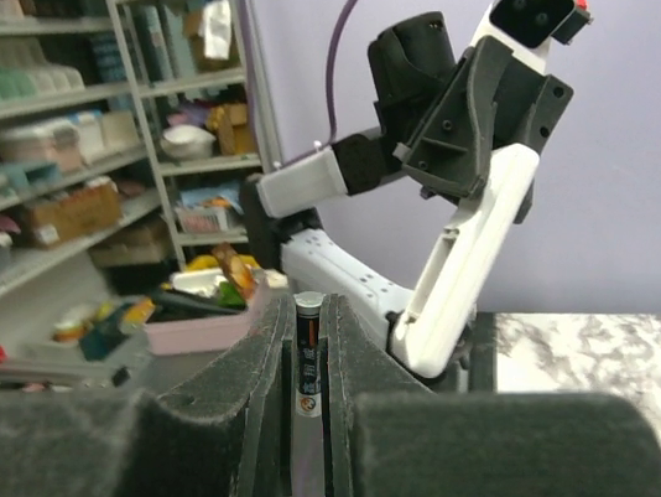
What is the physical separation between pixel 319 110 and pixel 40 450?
0.743m

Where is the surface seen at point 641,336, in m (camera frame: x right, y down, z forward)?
(0.420, 0.118, 0.648)

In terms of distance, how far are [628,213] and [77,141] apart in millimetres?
2195

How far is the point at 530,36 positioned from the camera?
319mm

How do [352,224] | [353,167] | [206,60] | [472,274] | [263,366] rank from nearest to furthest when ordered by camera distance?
[263,366]
[472,274]
[353,167]
[352,224]
[206,60]

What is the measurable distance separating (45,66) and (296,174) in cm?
219.4

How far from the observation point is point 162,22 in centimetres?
244.6

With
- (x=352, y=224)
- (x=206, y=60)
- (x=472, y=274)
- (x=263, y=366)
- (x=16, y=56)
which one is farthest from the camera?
(x=206, y=60)

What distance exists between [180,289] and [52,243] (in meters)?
1.507

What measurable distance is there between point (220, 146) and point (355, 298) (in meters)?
2.063

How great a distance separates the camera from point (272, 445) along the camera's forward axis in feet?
0.185

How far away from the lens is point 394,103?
1.342 ft

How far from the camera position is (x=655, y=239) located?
2.276ft

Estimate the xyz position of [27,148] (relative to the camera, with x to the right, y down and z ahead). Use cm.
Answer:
(-123.7, -41.0, 196.7)

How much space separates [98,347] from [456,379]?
1.972 meters

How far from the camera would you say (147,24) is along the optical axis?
8.013ft

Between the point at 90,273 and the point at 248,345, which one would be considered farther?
the point at 90,273

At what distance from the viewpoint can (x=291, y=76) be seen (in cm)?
73.3

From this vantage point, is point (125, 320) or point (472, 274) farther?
point (125, 320)

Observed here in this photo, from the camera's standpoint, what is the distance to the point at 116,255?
260.3 cm

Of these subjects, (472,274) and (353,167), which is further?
(353,167)

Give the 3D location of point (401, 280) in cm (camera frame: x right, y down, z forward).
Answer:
(12.4, 5.6, 84.7)

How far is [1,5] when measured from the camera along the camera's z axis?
1925 millimetres
